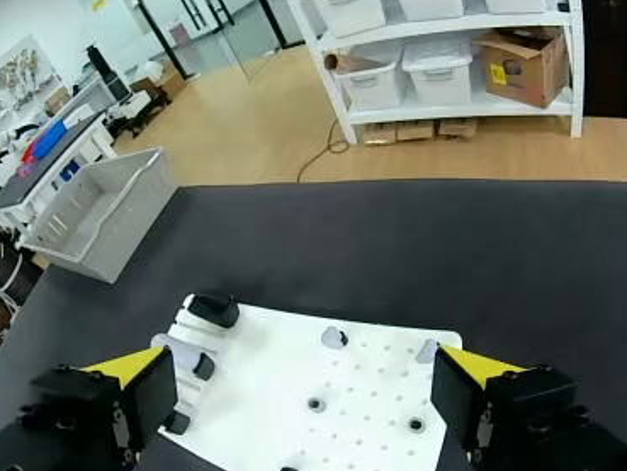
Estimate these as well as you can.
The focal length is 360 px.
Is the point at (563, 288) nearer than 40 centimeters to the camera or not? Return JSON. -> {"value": true}
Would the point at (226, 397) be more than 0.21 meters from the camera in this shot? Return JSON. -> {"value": true}
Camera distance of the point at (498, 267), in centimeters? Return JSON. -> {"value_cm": 28}
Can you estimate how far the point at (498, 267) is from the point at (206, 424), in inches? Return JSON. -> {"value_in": 12}
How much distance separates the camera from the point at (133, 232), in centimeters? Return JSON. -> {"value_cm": 52}
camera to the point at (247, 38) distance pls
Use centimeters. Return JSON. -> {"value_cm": 344}
